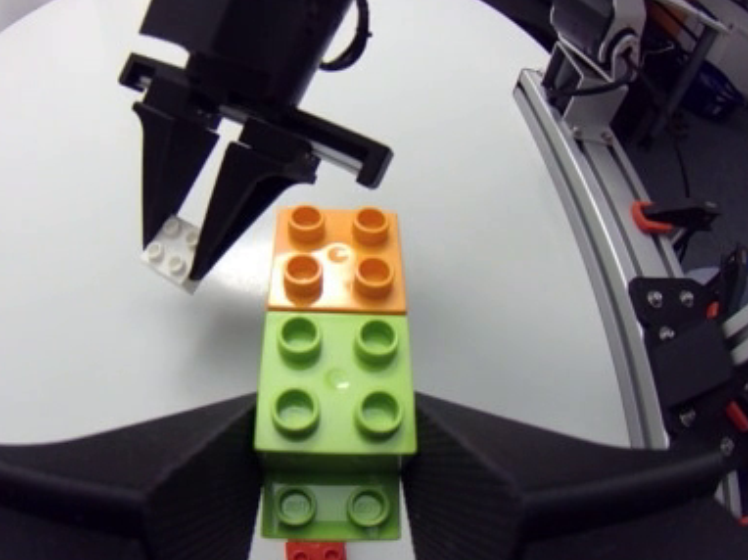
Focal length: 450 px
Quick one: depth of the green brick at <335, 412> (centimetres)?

8.7 centimetres

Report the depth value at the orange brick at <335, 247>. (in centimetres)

11.4 centimetres

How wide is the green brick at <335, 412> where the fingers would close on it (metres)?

0.032 metres

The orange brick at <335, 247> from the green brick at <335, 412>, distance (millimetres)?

44 millimetres

